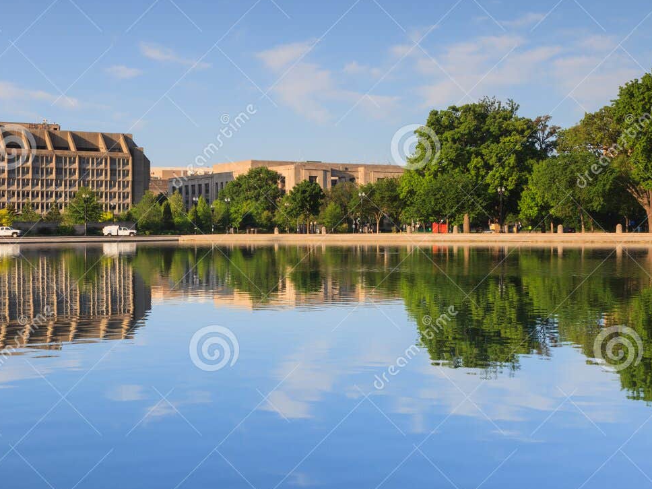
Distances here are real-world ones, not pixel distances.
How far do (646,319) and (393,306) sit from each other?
6.17 metres

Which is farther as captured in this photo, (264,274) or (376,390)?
(264,274)

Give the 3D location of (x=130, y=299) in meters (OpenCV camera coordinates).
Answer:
(-5.30, 1.49, 23.72)

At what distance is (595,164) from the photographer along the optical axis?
7753 cm

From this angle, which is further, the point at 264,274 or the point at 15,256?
the point at 15,256

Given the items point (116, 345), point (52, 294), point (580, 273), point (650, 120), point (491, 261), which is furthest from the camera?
point (650, 120)

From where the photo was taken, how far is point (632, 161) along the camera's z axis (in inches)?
2861

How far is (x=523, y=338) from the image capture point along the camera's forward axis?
15.2 meters

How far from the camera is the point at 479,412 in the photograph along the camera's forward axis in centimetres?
963

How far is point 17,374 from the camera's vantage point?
12.2m

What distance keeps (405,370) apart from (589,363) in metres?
2.67

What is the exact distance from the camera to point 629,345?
557 inches

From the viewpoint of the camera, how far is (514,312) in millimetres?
19337

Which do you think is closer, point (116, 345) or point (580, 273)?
point (116, 345)

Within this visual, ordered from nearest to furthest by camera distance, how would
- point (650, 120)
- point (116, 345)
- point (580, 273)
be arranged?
point (116, 345), point (580, 273), point (650, 120)

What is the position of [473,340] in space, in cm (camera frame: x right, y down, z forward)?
(253, 165, 1509)

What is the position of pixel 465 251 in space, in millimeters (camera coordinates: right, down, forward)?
(9248, 479, 58309)

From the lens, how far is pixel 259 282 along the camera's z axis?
3098 cm

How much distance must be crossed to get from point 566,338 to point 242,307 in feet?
29.4

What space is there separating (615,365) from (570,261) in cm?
3176

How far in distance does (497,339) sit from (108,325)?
25.5 feet

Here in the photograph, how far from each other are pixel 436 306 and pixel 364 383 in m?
9.57

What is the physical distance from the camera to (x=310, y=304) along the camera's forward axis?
22.2m
